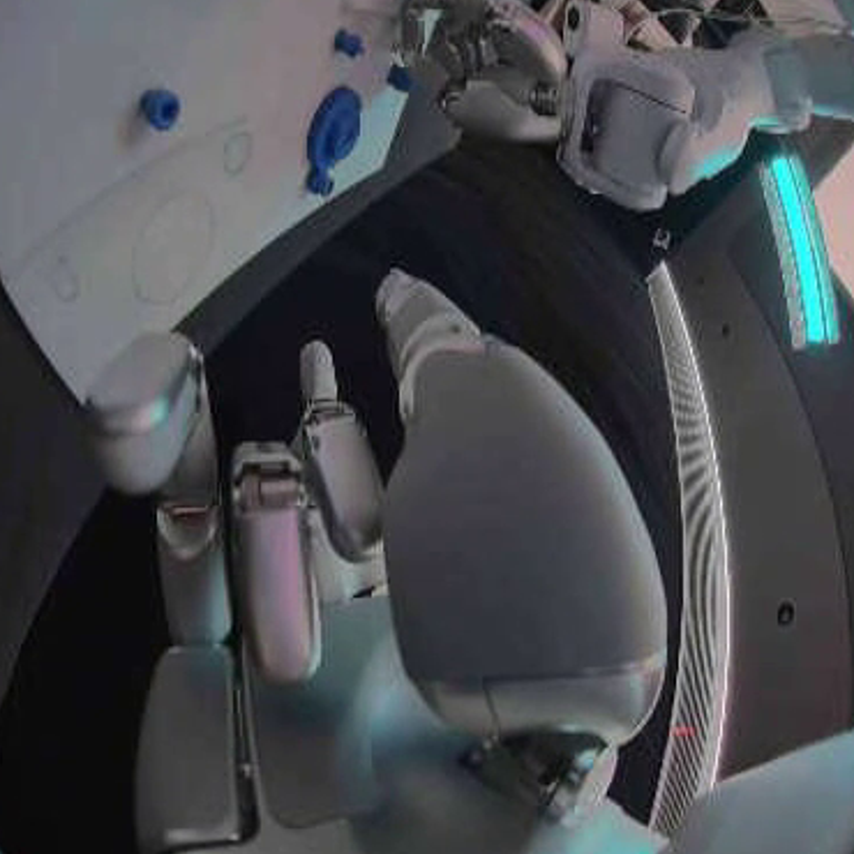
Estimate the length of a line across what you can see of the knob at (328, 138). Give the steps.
Actual span ≈ 7.8 cm
Edge pixels: (305, 186), (353, 91)
Span in pixels = √((353 − 305)² + (186 − 91)²) = 106 px
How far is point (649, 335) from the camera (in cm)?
170.9
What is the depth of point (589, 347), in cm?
120.5
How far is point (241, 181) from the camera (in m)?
0.17
